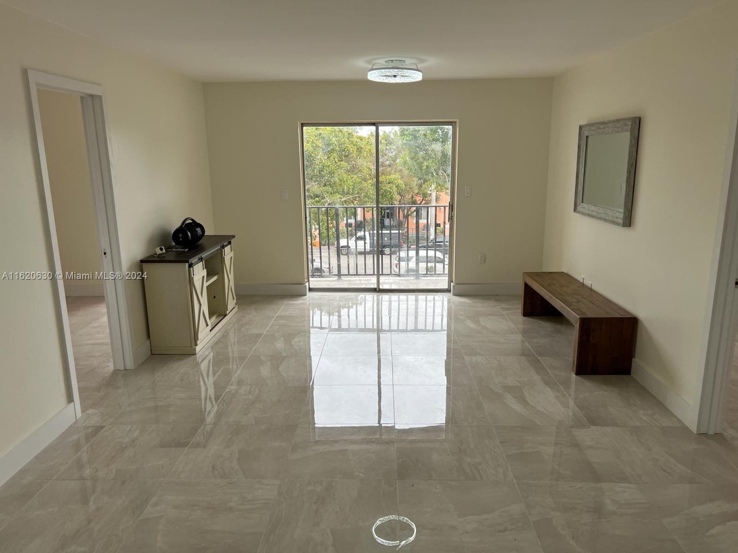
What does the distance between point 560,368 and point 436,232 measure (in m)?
2.57

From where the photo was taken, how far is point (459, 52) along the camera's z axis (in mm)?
3891

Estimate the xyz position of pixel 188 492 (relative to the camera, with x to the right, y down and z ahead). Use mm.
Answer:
(-847, 1017, 2416)

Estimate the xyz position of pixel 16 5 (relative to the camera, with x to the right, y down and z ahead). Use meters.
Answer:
(-1.77, -1.36, 2.57)

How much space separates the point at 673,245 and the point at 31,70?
3.77m

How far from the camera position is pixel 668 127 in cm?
317

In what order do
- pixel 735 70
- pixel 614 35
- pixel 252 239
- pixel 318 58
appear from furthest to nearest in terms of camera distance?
pixel 252 239
pixel 318 58
pixel 614 35
pixel 735 70

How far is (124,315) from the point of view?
3.78 meters

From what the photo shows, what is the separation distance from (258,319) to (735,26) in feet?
13.8

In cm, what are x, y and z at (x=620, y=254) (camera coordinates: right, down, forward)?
(187, -16, 382)

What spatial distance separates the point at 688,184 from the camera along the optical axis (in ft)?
9.68

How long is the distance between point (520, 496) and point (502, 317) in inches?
112

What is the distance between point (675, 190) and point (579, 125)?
5.79 feet

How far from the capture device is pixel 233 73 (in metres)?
4.82

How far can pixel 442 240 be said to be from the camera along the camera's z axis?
6035 millimetres

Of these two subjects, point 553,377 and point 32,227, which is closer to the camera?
point 32,227

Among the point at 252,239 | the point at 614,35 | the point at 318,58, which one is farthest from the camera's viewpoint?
the point at 252,239

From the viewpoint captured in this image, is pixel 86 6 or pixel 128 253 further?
pixel 128 253

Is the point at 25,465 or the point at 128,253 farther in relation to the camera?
the point at 128,253

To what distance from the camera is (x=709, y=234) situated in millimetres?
2756

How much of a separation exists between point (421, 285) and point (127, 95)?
3.70 metres

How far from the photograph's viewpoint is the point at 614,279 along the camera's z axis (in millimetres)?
3934

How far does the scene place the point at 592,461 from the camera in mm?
2627
